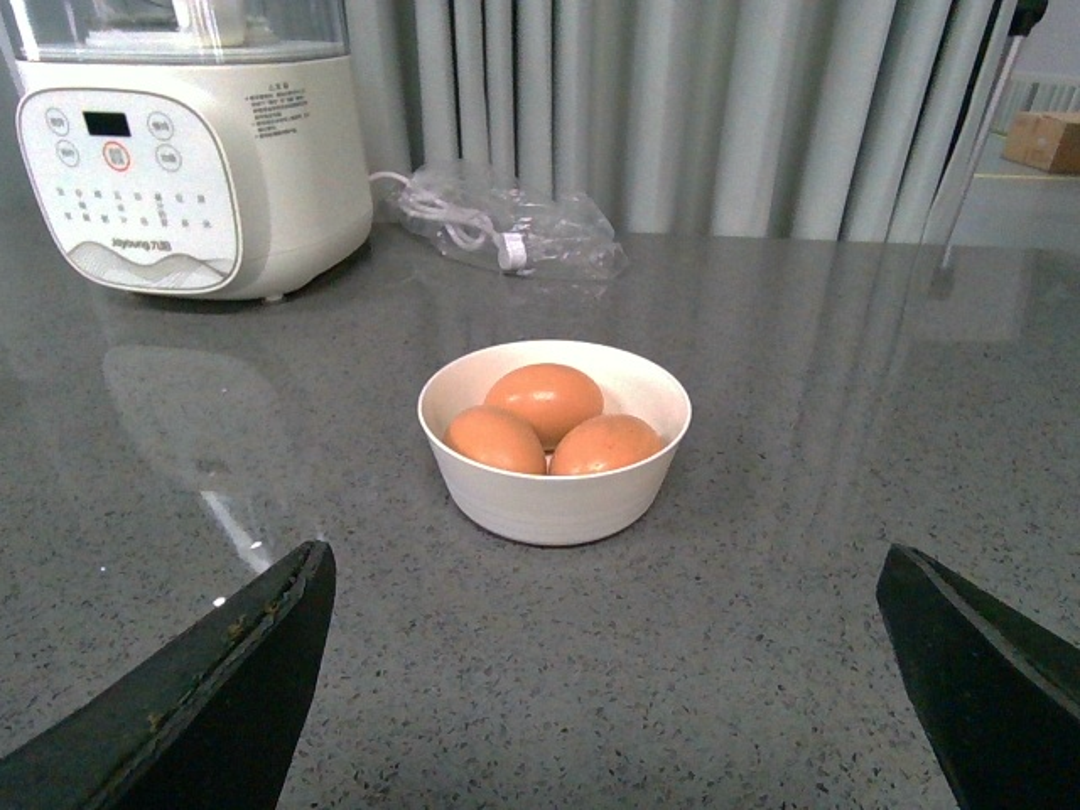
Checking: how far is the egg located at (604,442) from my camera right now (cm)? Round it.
Roughly 27 cm from the viewpoint.
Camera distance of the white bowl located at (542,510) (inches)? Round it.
The depth is 10 in.
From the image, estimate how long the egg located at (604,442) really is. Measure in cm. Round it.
I'd put the egg located at (604,442) at 4 cm.
